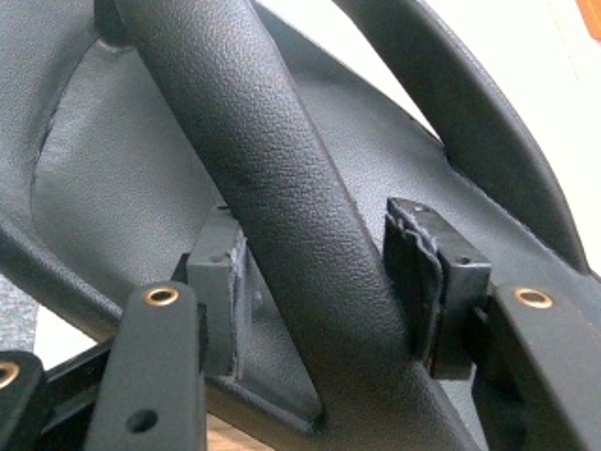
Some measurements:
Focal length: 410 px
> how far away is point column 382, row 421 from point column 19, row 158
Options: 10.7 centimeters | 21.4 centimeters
10.7 centimeters
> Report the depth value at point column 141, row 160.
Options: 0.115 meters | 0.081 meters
0.115 meters
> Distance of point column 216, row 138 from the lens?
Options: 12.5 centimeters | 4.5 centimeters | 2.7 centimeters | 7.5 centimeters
7.5 centimeters
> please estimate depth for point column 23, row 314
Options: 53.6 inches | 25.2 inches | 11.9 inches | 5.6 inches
25.2 inches
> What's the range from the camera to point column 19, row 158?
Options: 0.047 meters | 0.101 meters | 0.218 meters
0.101 meters
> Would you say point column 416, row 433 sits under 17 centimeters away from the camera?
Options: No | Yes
Yes
